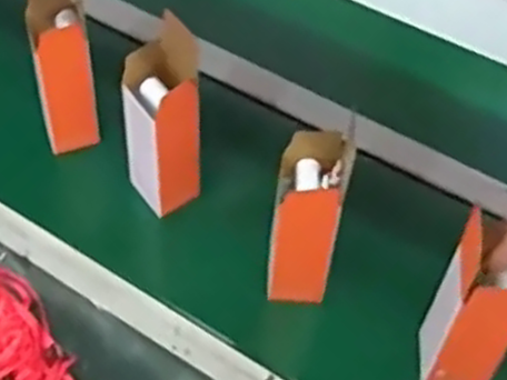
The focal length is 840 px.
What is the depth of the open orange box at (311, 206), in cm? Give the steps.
Edges: (352, 110), (308, 303)
Actual size: about 19.2 cm
Apparent size = sqrt((352 - 308)^2 + (303 - 110)^2) = 198 px
Distance from the camera = focal length * actual size / apparent size = 840 * 19.2 / 198 = 81.5 cm
